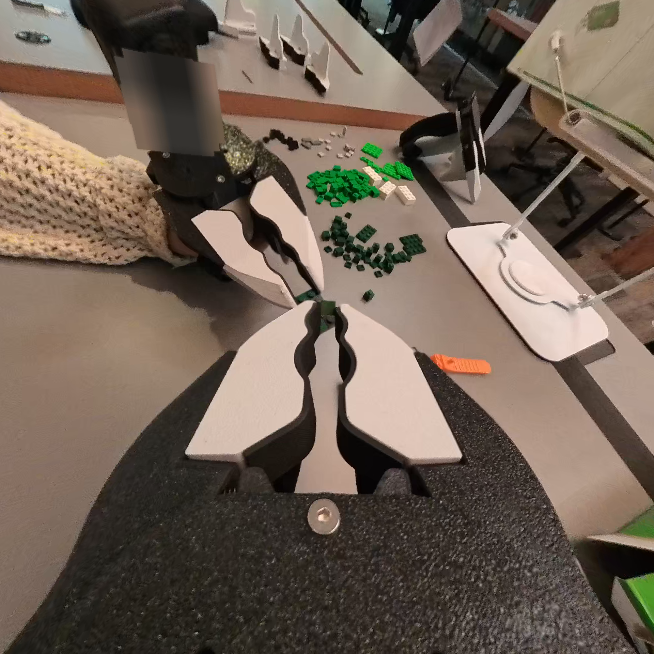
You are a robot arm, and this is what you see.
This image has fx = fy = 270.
Prompt: Looking at this photo, what's the depth of the orange brick separator seen at (x=462, y=364)?
Response: Somewhere near 0.287 meters.

Prompt: Guess how far the surface at (x=302, y=112) is from the lens.
Response: Approximately 0.469 meters.

Prompt: From the camera, how far is the surface at (x=629, y=323)?
Response: Roughly 1.599 meters.

Prompt: What distance is the surface at (x=114, y=409) from the camera at?
Response: About 0.198 meters from the camera.

Prompt: distance camera the surface at (x=484, y=64)
Response: About 3.568 meters from the camera.

Prompt: Camera-wise, the surface at (x=308, y=267) or the surface at (x=162, y=547), which is closer?
Response: The surface at (x=162, y=547) is closer.

Prompt: How much distance lies between the orange brick separator seen at (x=462, y=364) and the surface at (x=302, y=112), point to point?
Response: Straight line: 0.481 meters.

Prompt: Estimate how far the surface at (x=484, y=64) lies from the surface at (x=629, y=323) in the physical scene.
Response: Estimated: 3.935 meters.

